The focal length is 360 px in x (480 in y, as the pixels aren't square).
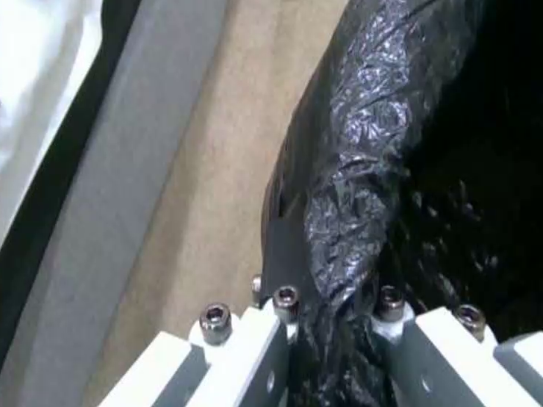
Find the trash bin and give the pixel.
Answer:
(365, 159)

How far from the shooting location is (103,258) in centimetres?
51.5

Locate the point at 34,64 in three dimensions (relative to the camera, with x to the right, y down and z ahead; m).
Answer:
(-0.190, -0.084, 0.296)

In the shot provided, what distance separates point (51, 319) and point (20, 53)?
0.256 metres

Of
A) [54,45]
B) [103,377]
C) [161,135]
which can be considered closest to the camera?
[54,45]

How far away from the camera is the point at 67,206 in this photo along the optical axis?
43.4cm

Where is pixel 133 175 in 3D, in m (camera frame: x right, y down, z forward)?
(-0.207, -0.032, 0.550)

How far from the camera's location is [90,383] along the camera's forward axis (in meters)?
0.528

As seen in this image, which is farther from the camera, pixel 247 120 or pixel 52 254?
pixel 247 120

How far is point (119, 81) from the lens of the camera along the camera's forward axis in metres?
0.494

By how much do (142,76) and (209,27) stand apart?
235 millimetres

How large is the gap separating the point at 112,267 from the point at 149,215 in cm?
9.5

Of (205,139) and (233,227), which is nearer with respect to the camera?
(233,227)

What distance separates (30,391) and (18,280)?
135 mm

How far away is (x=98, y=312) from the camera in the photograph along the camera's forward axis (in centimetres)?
52.2

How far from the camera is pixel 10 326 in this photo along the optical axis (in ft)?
1.143

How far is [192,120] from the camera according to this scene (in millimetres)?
695

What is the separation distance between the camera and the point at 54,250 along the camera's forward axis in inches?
16.65
